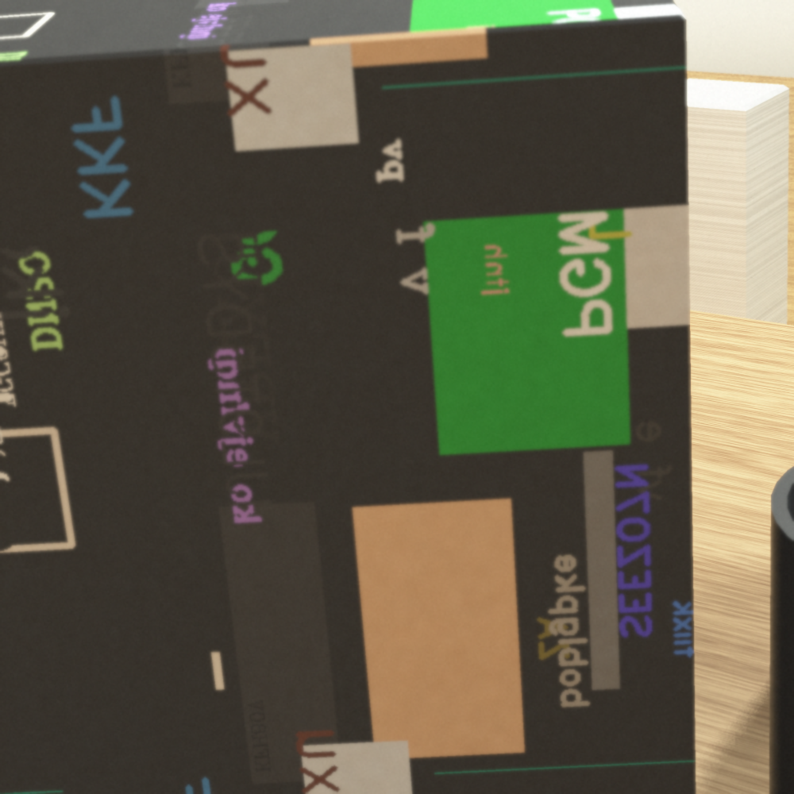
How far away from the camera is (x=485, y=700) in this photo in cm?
33.0

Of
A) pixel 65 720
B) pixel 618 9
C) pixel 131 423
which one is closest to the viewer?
pixel 618 9

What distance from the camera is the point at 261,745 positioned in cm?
33.5

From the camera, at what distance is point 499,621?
1.061 feet

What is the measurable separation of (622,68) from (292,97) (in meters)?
0.053

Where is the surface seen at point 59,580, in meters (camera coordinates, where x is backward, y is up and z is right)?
(-0.323, -0.033, -0.061)

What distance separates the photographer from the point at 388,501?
0.315 metres

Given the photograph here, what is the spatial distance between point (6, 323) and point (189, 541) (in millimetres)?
50

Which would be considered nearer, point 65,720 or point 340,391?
point 340,391

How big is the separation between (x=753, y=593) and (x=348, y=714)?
0.230m

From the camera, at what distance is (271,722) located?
13.10 inches

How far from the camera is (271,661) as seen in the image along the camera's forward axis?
328 millimetres

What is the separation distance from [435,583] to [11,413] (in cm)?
8.1

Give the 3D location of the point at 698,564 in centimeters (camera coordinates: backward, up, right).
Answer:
(-55.0, -5.1, 9.3)

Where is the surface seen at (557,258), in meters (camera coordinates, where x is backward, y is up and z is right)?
(-0.298, 0.023, 0.027)

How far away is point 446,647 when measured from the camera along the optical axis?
32.6cm

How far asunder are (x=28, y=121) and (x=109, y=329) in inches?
1.48

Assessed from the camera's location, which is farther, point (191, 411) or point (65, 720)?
point (65, 720)

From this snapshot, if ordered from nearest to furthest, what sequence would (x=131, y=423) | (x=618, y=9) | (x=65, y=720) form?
(x=618, y=9)
(x=131, y=423)
(x=65, y=720)

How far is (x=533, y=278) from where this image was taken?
299 mm

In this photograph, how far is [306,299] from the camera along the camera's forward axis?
0.301 meters

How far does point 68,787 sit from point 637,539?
11.8 centimetres
